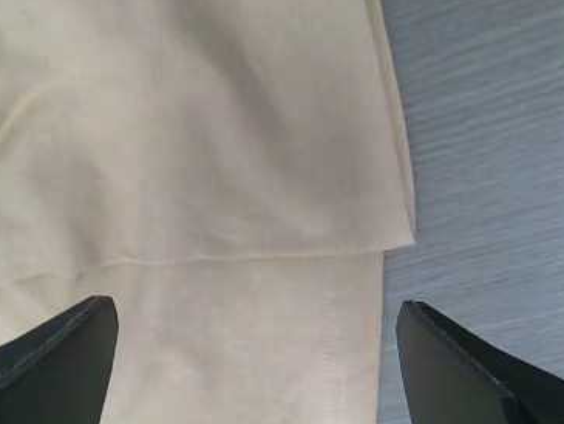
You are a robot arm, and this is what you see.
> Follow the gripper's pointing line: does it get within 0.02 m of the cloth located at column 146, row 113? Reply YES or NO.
NO.
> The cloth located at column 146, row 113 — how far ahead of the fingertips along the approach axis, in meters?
That'd be 0.103 m.
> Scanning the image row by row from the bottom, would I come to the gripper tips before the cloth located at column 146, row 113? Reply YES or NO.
YES.
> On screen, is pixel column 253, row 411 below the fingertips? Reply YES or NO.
YES.
